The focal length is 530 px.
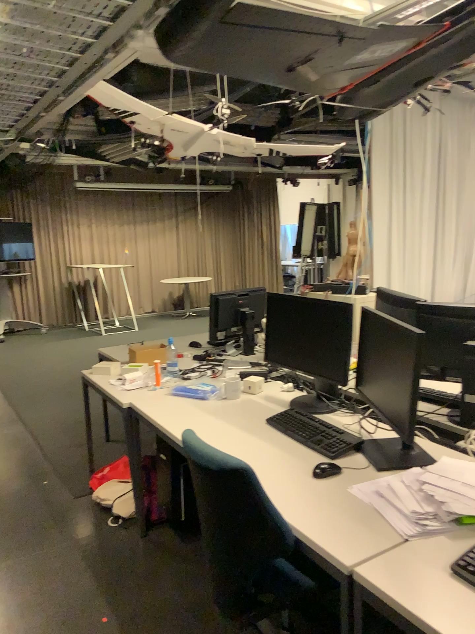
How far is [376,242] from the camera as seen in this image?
4.77m

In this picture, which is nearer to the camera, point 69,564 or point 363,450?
point 363,450

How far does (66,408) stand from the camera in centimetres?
470

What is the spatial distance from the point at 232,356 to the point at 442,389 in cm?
153

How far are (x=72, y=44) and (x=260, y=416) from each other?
5.33 feet

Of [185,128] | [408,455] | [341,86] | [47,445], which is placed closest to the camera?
[341,86]

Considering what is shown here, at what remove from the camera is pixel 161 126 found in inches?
114

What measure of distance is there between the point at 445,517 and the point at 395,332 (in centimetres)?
58

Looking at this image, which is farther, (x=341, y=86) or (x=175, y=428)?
(x=175, y=428)

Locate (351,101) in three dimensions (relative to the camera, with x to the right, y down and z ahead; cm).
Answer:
(39, -71, 179)

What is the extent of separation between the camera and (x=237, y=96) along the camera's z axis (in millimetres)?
3830

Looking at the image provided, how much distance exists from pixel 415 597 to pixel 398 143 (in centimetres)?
410

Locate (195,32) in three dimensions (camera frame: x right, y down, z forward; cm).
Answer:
(-6, -42, 80)

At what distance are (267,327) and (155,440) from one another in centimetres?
78

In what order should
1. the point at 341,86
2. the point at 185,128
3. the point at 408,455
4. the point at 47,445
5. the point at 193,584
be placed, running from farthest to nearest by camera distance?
the point at 47,445
the point at 185,128
the point at 193,584
the point at 408,455
the point at 341,86

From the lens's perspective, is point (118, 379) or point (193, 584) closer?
point (193, 584)

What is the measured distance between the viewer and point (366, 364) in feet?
6.68

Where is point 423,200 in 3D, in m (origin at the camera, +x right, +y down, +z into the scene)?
(1.67, -0.98, 4.72)

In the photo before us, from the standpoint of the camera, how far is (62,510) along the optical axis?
3037mm

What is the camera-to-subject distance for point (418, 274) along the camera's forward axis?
15.7 feet

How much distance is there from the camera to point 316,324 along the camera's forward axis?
238cm

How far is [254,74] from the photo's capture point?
107cm

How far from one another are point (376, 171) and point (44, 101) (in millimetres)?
3050
